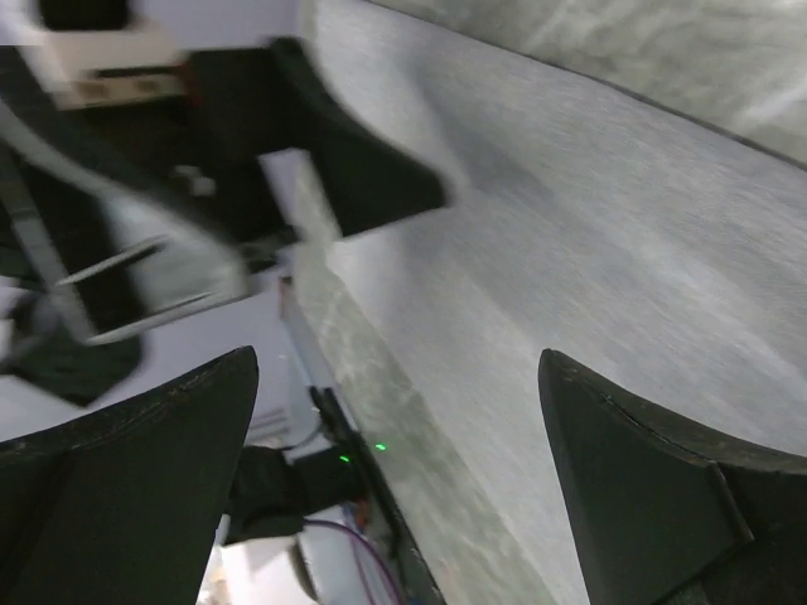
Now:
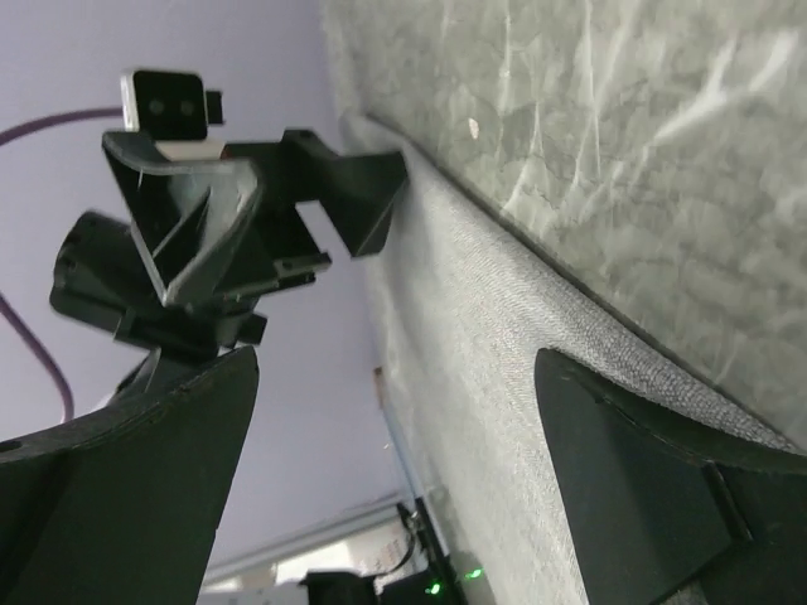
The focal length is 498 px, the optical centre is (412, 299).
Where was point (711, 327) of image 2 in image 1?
[713, 57]
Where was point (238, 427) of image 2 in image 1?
on the gripper
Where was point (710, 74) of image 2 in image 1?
out of view
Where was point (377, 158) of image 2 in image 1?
moved
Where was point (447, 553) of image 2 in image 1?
[355, 429]
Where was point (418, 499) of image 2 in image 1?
[325, 389]
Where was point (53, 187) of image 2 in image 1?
out of view
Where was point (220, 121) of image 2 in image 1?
out of view
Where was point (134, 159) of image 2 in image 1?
moved
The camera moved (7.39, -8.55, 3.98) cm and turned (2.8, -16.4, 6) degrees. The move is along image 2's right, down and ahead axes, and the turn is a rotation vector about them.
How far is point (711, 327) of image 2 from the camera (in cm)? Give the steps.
In image 1: (713, 57)
Lens distortion: small
With the camera's turn undone = (713, 57) rotated by (-2.8, 16.4, -6) degrees = (906, -14)
Shift in y = -14 - 327 = -341 px
Pixels from centre = -14 - 299 = -313 px
Depth = (focal length * move down - pixels from centre * move ahead) / shift = (498 * (-8.55) - (-313) * 3.98) / (-341) = (-4257.9 - (-1245.74)) / (-341) = -3012.16 / (-341) = 8.8 cm
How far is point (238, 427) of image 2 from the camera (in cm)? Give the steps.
In image 1: it moves with the camera, so can't triangulate
Depth ~ 13.6 cm
